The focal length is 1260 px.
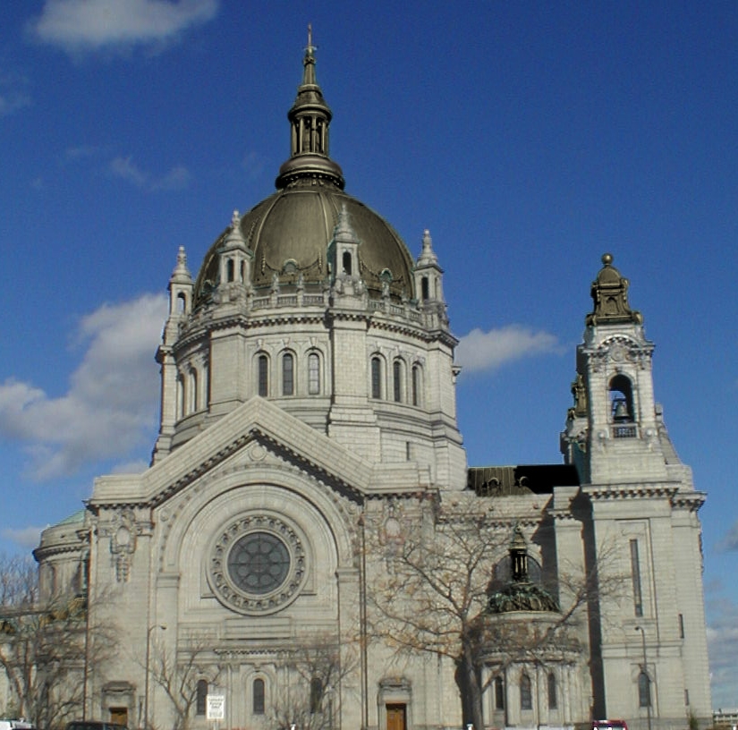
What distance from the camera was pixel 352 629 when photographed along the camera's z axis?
196ft

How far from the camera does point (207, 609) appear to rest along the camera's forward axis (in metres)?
61.9

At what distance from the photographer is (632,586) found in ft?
202

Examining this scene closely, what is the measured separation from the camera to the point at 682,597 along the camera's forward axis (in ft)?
211

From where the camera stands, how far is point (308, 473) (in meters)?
62.8

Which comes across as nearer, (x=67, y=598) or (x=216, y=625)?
(x=216, y=625)

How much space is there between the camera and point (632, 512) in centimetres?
6272

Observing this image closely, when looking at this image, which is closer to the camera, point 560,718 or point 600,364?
point 560,718

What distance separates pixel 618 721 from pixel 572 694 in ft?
18.6

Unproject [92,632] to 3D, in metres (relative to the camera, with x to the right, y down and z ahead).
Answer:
(-13.21, 12.76, 60.31)

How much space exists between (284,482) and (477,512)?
10072 mm

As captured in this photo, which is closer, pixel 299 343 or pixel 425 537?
pixel 425 537

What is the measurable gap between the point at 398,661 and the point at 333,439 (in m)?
13.4

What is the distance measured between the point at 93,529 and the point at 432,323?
26.0 m

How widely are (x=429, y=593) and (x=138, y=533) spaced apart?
14.6 meters

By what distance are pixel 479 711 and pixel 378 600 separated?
32.5ft

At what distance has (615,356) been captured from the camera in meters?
67.4

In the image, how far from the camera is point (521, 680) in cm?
5759

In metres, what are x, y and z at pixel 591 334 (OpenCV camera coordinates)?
(12.02, -1.67, 68.12)

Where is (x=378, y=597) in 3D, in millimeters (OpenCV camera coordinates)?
(465, 10979, 59688)

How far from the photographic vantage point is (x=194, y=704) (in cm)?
6056
